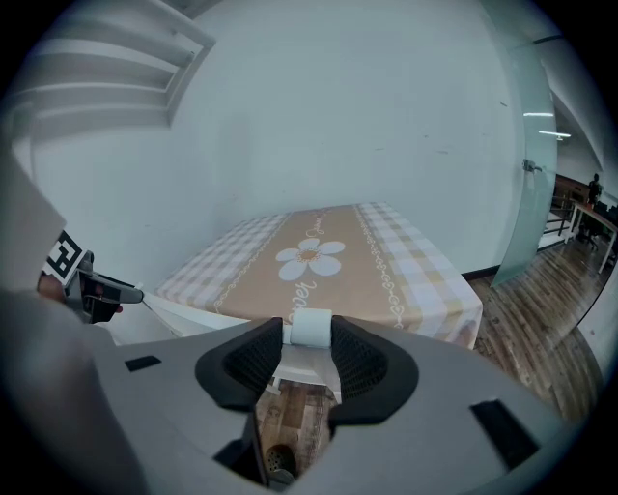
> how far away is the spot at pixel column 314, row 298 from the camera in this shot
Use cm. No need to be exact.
about 23 cm
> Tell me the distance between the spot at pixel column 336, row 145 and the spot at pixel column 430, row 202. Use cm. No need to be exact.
about 60 cm
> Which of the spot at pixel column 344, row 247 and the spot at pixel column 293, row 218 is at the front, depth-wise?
the spot at pixel column 344, row 247
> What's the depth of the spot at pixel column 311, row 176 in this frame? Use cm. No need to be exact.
about 72 cm
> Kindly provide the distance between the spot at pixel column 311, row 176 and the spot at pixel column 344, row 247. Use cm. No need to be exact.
about 52 cm
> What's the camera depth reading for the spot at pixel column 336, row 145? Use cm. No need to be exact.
about 63 cm
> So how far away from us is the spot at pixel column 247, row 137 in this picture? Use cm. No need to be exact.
about 66 cm
